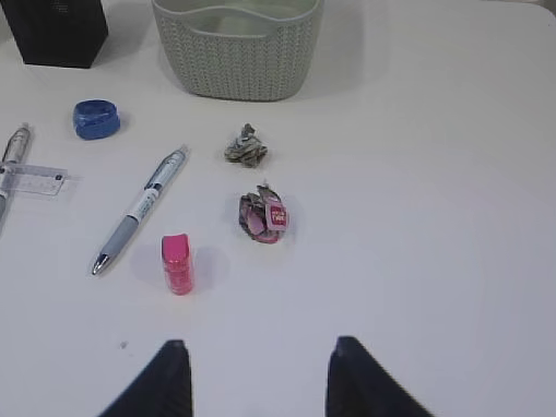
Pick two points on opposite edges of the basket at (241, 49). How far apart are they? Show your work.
Actual size ≈ 13.7 cm
Edges: (165, 50), (312, 50)
Apparent size = 312 - 165 = 147 px
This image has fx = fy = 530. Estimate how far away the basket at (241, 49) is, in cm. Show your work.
Distance = focal length * actual size / apparent size = 530 * 13.7 / 147 = 49.4 cm
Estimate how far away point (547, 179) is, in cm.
46.0
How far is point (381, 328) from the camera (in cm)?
37.2
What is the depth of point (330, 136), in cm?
49.8
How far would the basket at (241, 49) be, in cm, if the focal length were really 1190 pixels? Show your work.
Distance = focal length * actual size / apparent size = 1190 * 13.7 / 147 = 110.9 cm
